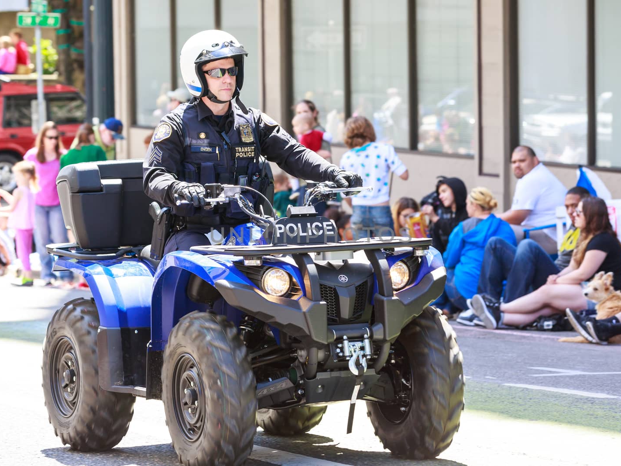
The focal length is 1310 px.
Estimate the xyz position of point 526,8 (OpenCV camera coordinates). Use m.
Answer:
(2.58, -2.67, 15.60)

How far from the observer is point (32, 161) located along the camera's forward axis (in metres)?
16.1

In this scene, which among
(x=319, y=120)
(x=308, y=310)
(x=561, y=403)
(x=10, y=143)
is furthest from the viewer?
(x=10, y=143)

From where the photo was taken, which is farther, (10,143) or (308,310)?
(10,143)

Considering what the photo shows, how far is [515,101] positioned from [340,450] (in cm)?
984

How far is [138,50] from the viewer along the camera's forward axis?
79.0ft

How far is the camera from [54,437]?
7124mm

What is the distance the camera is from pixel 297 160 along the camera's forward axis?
21.7ft

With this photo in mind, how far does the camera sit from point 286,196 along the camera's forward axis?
1473cm

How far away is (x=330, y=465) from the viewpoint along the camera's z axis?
20.2 feet

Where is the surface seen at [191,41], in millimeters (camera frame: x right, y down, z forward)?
(-580, -933, 6359)

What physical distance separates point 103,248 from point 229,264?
5.11ft

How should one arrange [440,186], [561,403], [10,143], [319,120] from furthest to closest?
[10,143], [319,120], [440,186], [561,403]

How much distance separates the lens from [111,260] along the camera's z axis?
6816 millimetres

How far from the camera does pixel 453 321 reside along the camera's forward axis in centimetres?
1225

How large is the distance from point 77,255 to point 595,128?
911cm

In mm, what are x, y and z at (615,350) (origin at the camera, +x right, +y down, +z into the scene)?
(2387, 921, 10205)

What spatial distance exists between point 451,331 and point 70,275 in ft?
33.4

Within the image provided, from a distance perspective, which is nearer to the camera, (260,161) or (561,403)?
(260,161)

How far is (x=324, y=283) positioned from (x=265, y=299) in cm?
28

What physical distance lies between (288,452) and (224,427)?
1.08m

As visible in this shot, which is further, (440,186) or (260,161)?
(440,186)

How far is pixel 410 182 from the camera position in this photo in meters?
17.3
